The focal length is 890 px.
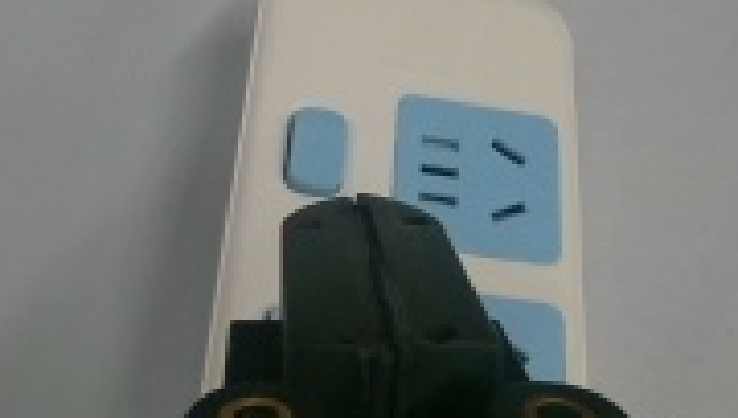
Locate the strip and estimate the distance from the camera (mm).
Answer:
(416, 67), 190 mm

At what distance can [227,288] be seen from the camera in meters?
0.161

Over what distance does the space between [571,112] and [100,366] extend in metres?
0.112

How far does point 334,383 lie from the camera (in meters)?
0.078

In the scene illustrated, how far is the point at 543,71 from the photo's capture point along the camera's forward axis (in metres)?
0.197

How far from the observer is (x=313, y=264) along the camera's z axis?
93 millimetres

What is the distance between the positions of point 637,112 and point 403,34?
76 millimetres

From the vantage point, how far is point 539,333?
170 mm

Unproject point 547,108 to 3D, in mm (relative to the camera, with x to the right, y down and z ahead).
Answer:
(37, -21, 193)

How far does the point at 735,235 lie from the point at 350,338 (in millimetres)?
172

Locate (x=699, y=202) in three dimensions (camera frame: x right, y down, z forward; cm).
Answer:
(8.0, -0.1, 22.9)

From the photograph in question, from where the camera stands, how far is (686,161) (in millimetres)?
233

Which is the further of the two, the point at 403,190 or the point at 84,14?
the point at 84,14

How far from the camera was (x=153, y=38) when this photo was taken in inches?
8.41

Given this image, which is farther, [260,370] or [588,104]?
[588,104]

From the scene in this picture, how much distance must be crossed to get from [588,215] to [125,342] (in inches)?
4.44

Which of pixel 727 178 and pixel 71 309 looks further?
pixel 727 178

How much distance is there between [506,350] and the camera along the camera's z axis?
3.38 inches
